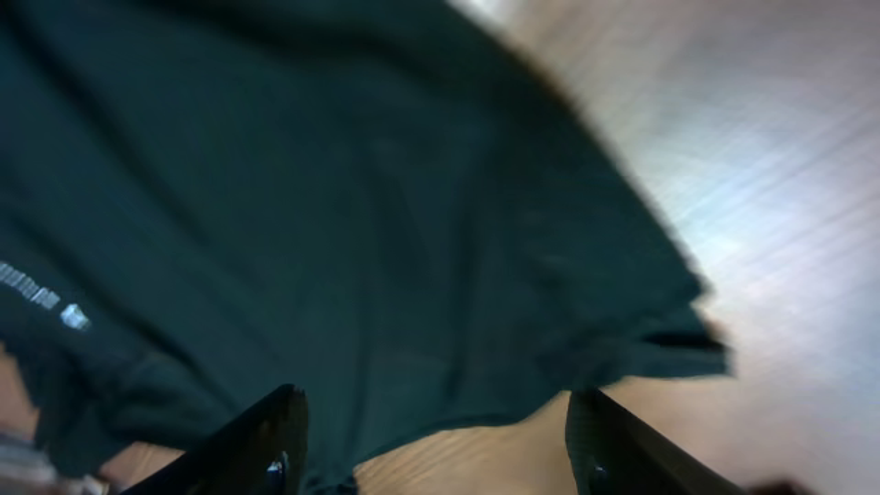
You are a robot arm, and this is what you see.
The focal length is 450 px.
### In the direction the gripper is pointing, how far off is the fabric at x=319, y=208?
Something like 14.5 cm.

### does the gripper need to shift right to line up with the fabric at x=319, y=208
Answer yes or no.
No.

